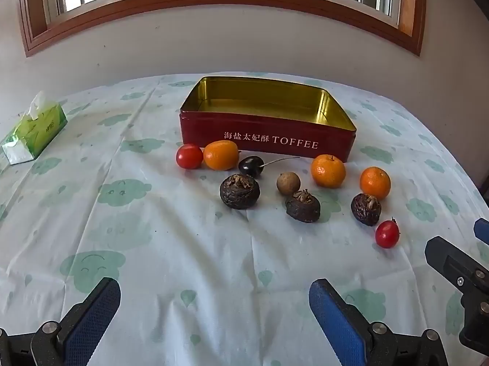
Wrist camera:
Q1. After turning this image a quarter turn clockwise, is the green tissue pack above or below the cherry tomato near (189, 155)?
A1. Above

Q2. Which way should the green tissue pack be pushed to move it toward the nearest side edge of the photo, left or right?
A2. Left

